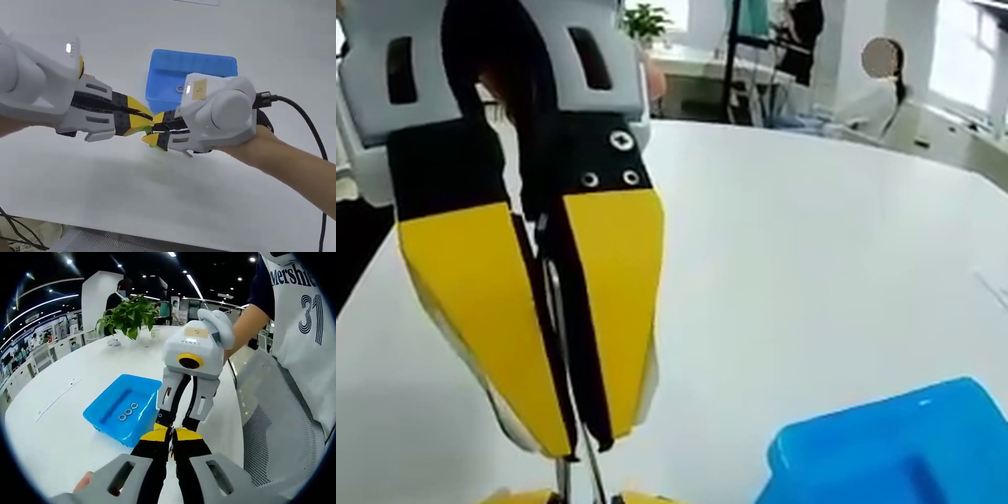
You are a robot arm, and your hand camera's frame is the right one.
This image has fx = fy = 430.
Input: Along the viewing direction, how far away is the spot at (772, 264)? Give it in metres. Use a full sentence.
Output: In camera coordinates, the spot at (772, 264) has a depth of 0.323 metres.
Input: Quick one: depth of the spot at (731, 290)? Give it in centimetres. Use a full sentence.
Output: From where the picture was taken, the spot at (731, 290) is about 28.5 centimetres away.
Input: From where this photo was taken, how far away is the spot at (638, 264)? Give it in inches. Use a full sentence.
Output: In camera coordinates, the spot at (638, 264) has a depth of 3.2 inches.
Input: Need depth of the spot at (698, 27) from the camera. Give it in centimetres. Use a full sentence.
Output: Along the camera's viewing axis, the spot at (698, 27) is 377.2 centimetres out.
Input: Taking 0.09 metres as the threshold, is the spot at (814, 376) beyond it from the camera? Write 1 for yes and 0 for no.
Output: 1
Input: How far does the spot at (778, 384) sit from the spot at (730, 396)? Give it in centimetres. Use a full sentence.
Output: The actual distance between the spot at (730, 396) and the spot at (778, 384) is close to 3.0 centimetres.
